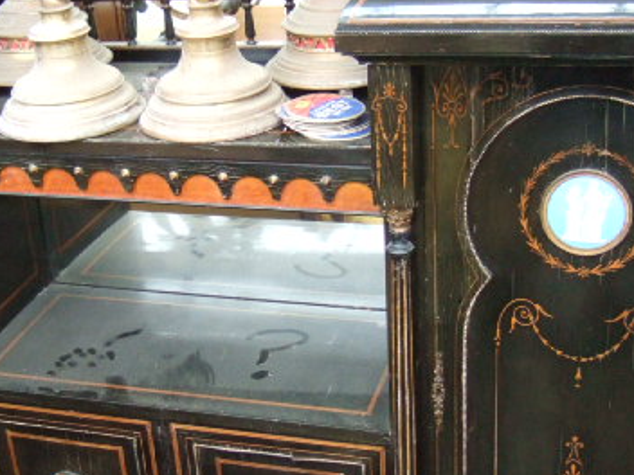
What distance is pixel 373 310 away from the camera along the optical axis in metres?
2.01

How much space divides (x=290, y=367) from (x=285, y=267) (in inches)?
12.5

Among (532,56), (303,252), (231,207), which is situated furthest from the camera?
(303,252)

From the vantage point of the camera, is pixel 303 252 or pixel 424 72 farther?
pixel 303 252

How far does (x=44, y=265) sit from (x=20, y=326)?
0.15m

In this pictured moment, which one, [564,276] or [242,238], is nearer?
[564,276]

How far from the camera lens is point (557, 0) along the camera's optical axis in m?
1.38

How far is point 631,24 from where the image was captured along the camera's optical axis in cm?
134

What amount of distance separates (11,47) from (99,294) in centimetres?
49

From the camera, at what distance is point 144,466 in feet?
6.14

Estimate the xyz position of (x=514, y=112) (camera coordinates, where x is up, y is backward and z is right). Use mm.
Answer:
(145, -1465, 229)

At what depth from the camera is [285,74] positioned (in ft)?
5.79

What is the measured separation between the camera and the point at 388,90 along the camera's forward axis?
1.47 metres

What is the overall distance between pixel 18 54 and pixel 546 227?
0.83 m

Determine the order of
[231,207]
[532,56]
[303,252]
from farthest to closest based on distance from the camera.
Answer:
[303,252]
[231,207]
[532,56]

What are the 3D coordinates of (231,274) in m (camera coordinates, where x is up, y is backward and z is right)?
(-0.06, -2.17, -0.15)

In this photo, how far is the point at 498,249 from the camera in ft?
5.05

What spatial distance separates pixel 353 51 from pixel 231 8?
604 millimetres

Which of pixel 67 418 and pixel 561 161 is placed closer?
pixel 561 161

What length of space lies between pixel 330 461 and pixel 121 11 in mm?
1064

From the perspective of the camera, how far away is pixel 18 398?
6.17 feet

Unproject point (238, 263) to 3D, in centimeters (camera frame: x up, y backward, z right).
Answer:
(-5, -220, -14)

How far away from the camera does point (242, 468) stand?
1823 mm
